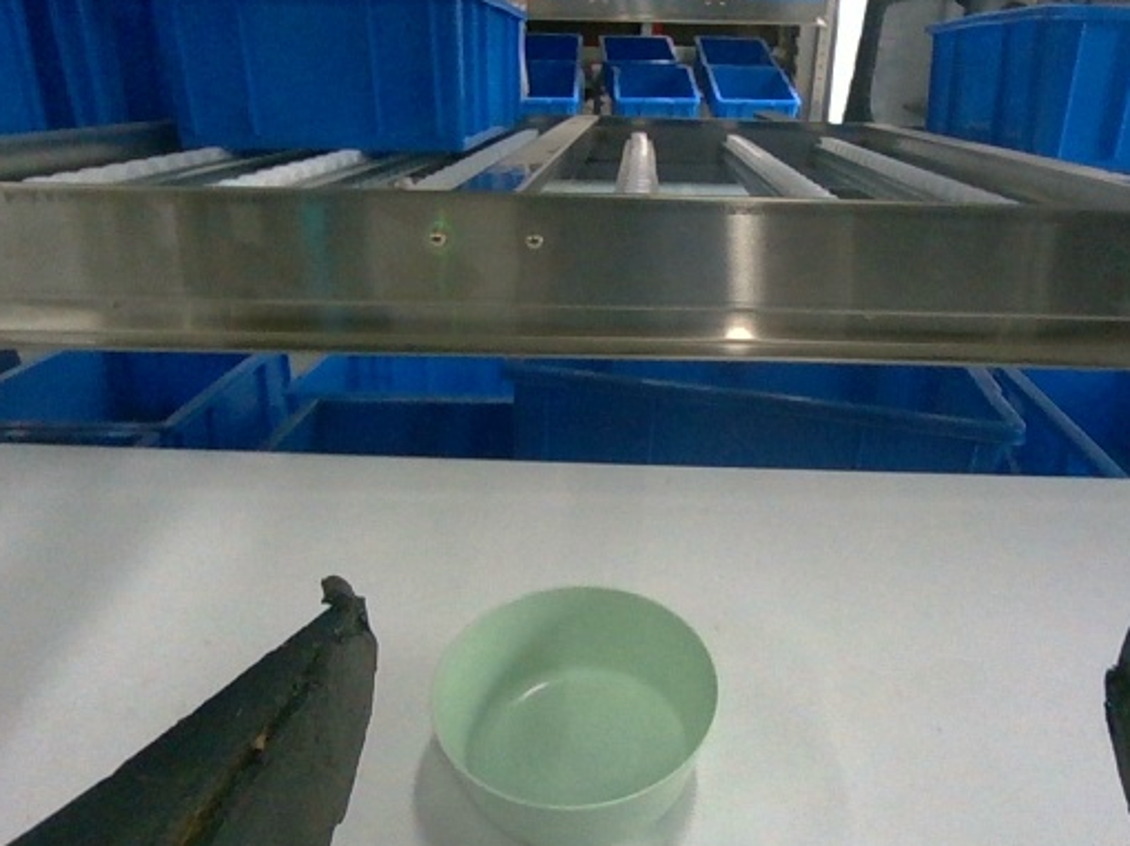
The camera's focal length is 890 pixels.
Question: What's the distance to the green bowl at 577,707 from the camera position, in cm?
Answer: Roughly 41.1 centimeters from the viewpoint.

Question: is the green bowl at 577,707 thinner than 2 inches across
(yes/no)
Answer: no

